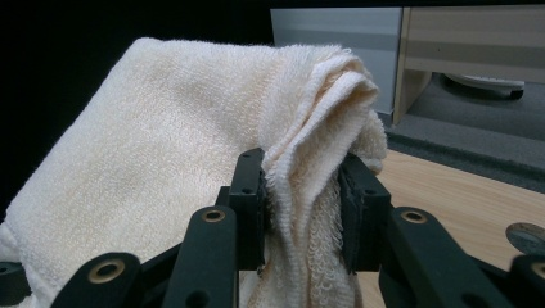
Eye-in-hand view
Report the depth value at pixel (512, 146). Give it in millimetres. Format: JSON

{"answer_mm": 1224}

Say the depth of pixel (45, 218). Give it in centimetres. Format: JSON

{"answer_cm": 12.2}

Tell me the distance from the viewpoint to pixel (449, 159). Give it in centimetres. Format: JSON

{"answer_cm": 130.5}

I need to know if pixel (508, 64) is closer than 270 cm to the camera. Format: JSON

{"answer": true}

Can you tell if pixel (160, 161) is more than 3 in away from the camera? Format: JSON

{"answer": true}

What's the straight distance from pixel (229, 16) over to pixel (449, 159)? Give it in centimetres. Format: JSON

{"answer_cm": 118.8}

